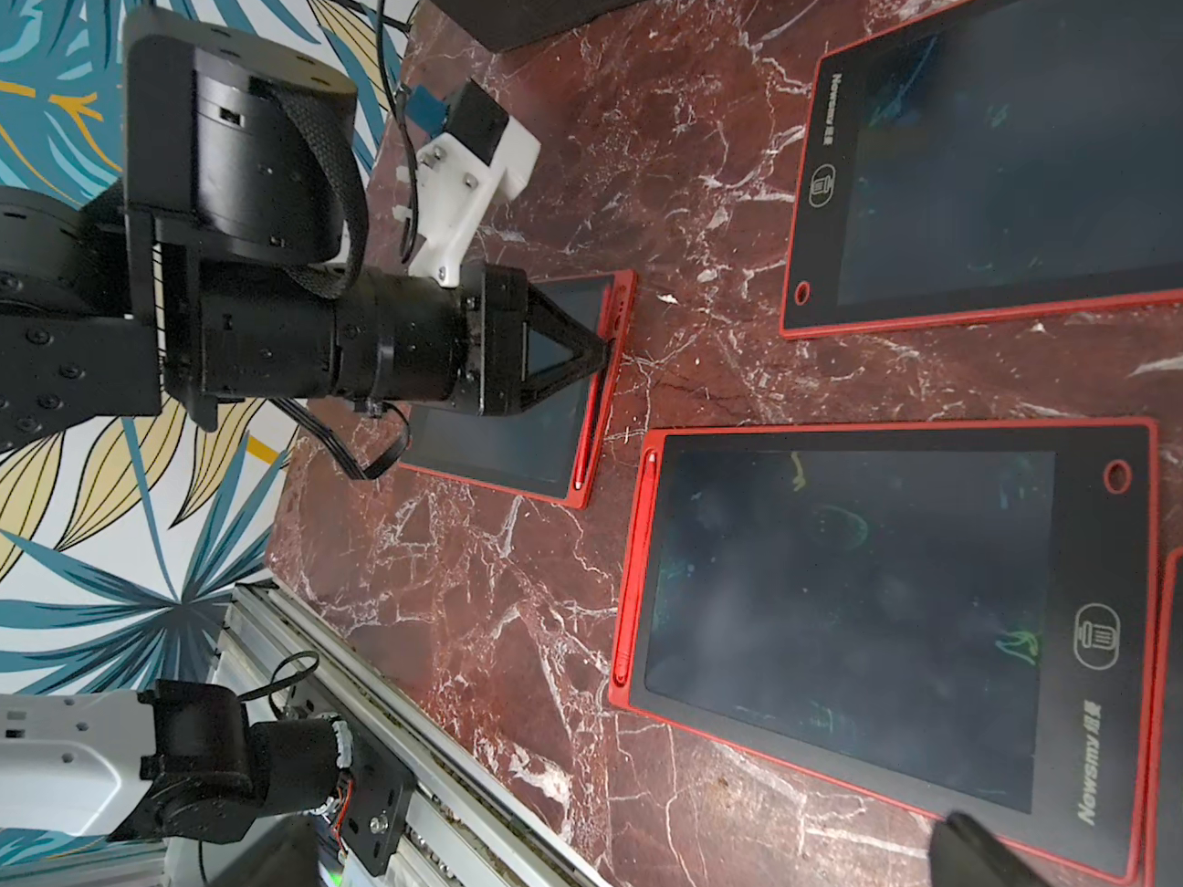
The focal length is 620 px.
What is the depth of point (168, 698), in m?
0.390
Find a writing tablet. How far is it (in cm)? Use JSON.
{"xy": [1148, 128], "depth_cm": 22.7}
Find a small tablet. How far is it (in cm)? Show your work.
Location: (886, 614)
Opposite edges: (619, 615), (1145, 651)
Size in the image = sqrt((1145 - 619)**2 + (651 - 615)**2) = 527 px
Physical size ~ 22.1 cm
Distance = focal length * physical size / size in the image = 620 * 22.1 / 527 = 26.0 cm
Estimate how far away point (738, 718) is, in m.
0.288
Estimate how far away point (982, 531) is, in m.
0.238
